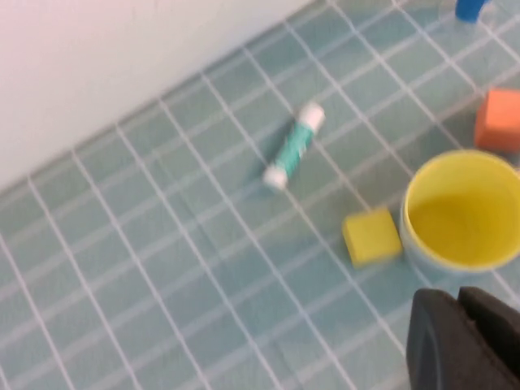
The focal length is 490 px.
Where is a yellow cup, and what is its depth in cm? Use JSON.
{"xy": [461, 205], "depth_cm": 39.2}
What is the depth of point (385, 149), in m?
0.451
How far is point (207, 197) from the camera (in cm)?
45.4
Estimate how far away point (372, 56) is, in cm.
48.5
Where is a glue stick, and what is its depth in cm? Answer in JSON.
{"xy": [311, 117], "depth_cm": 44.9}
